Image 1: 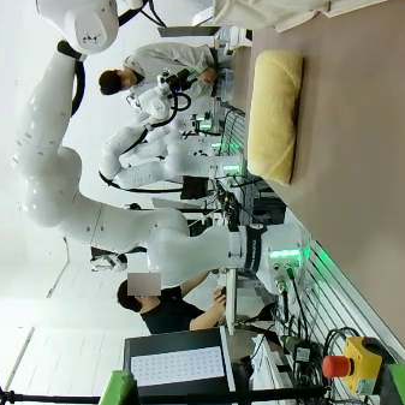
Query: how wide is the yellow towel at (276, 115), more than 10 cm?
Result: No.
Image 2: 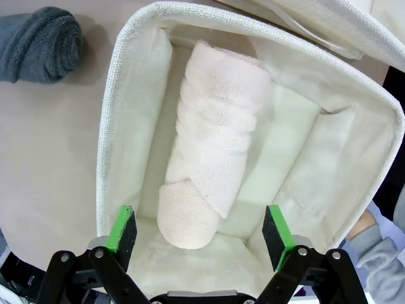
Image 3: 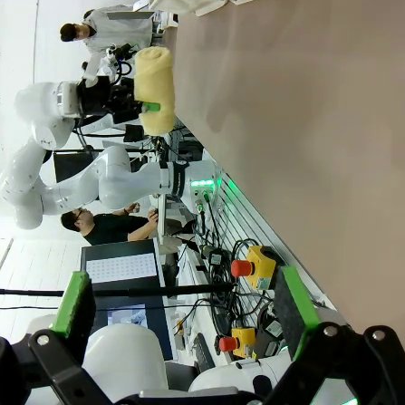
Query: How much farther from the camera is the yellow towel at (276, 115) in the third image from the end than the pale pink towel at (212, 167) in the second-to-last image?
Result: 47.8 cm.
